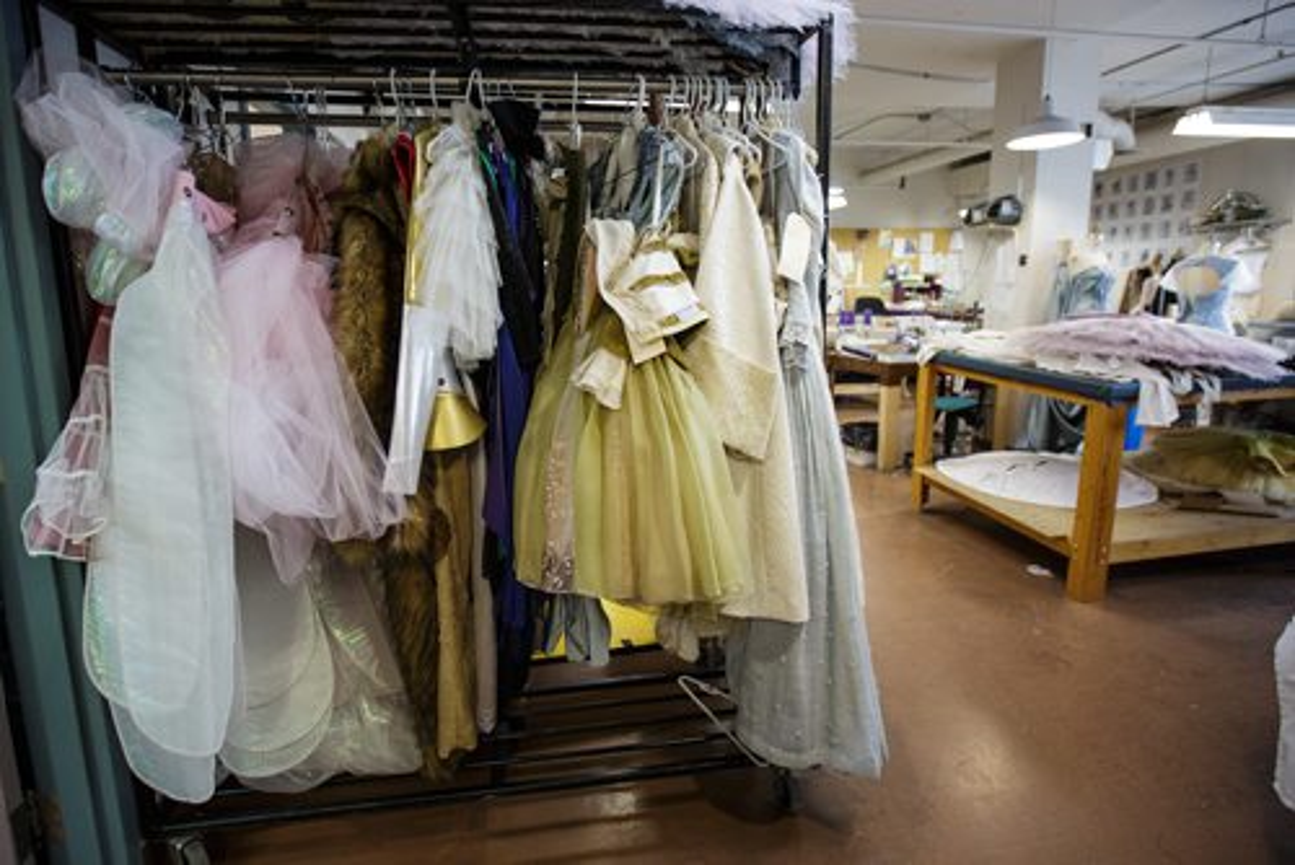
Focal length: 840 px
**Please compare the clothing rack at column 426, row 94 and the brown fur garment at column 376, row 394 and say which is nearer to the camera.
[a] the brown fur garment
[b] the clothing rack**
a

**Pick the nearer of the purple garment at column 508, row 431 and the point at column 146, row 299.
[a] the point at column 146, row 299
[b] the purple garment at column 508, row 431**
a

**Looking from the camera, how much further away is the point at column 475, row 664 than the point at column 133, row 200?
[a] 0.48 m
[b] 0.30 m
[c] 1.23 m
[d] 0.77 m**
b

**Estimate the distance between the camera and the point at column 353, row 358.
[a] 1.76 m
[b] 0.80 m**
a

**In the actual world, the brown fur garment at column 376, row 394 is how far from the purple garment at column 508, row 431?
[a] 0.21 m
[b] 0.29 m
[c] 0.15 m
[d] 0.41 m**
b

